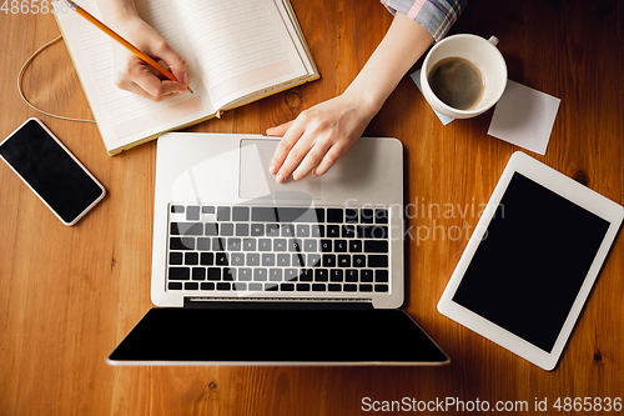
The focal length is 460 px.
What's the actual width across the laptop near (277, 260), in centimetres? 29.5
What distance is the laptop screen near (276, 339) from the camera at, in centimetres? 47.6
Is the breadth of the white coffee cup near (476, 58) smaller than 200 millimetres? yes
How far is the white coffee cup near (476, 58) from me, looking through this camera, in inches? 21.8
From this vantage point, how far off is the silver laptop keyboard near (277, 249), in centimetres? 54.2
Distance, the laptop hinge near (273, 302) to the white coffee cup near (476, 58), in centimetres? 38.1
